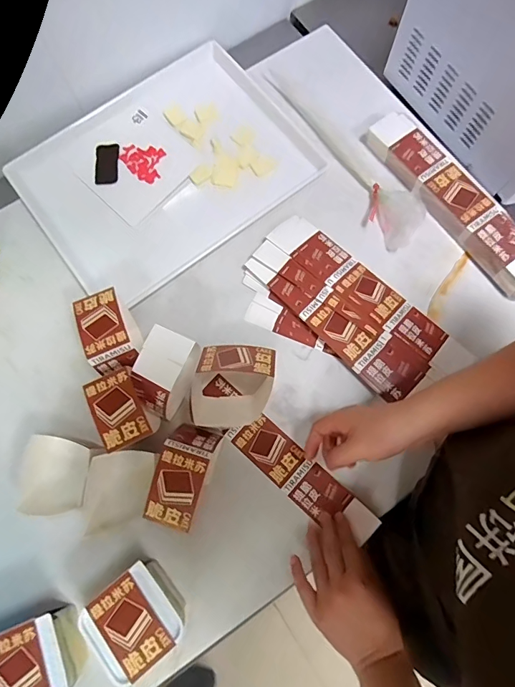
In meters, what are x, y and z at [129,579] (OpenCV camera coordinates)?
(-0.146, 0.268, 0.462)

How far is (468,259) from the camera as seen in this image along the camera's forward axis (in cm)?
63.1

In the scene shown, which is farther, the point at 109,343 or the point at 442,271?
the point at 442,271

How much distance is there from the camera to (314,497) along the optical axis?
21.75 inches

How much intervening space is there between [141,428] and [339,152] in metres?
0.53

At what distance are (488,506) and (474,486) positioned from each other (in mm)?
20

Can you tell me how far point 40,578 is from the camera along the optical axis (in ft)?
1.76

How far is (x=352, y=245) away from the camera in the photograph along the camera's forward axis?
0.65 metres

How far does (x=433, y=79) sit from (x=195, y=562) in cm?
80.1

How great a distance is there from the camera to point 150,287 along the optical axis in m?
0.63

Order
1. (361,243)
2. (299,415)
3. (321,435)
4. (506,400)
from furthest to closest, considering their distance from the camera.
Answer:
(361,243) > (299,415) > (321,435) > (506,400)

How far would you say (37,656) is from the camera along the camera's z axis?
1.464ft

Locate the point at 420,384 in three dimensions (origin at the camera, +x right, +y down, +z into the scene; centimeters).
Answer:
(22.5, 5.6, 56.4)

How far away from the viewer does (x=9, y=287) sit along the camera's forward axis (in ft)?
2.10

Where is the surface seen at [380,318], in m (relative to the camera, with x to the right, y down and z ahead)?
(0.179, -0.037, 0.593)

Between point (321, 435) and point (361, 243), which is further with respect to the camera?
point (361, 243)

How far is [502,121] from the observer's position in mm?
598

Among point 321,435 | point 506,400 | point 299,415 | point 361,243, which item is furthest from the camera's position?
point 361,243

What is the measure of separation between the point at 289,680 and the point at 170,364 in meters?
1.35

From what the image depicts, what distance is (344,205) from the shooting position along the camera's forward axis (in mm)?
663

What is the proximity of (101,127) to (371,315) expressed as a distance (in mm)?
550

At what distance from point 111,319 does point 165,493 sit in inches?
9.20

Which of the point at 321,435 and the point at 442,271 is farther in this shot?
the point at 442,271
